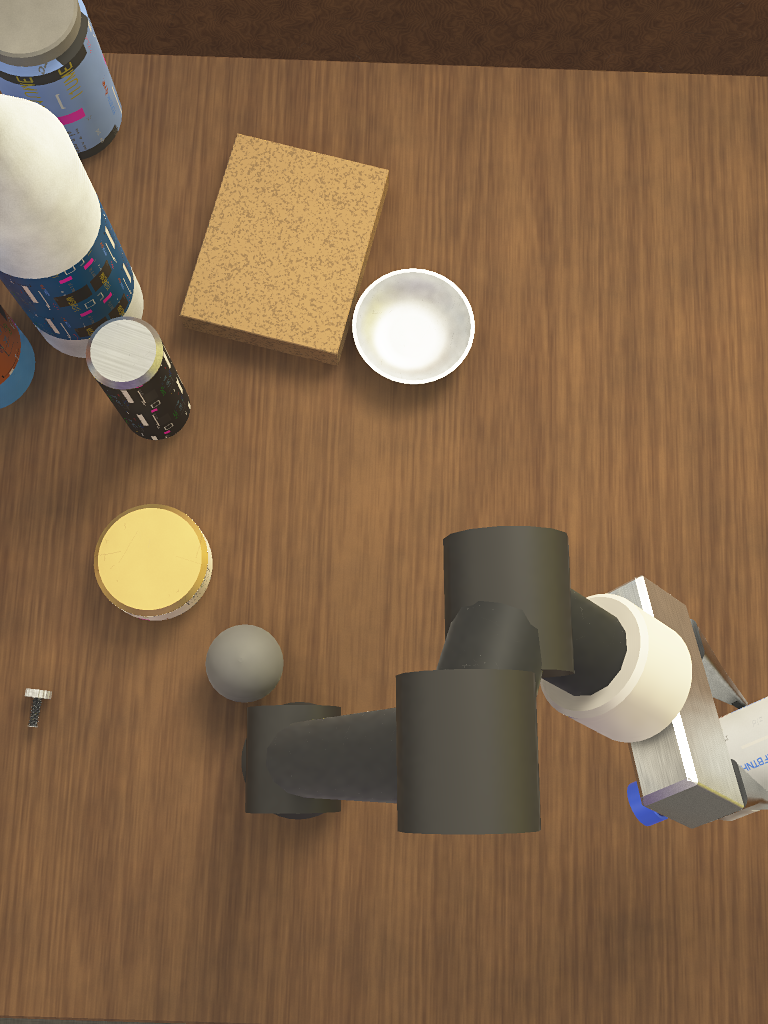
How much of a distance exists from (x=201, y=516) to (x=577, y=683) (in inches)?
15.82

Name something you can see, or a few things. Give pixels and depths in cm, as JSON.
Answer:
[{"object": "box", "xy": [286, 249], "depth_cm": 93.4}, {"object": "bolt", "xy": [36, 703], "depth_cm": 87.0}]

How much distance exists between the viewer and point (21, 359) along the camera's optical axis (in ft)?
2.968

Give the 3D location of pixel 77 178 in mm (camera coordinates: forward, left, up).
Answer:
(737, 192, 209)

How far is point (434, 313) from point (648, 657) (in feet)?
1.400

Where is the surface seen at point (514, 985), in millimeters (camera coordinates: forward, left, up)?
(843, -94, -340)

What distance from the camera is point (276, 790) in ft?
2.461

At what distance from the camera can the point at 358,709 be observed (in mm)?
884

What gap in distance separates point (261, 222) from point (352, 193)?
77 millimetres

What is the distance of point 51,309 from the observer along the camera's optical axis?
84.2 cm

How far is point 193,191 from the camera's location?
97.4 cm

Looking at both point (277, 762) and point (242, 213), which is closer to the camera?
point (277, 762)

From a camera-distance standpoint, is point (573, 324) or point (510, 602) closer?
point (510, 602)

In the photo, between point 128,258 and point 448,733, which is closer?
point 448,733

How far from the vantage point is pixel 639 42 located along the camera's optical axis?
1410mm

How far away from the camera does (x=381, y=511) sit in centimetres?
91.7

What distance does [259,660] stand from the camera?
0.838 m

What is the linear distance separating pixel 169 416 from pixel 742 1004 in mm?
598
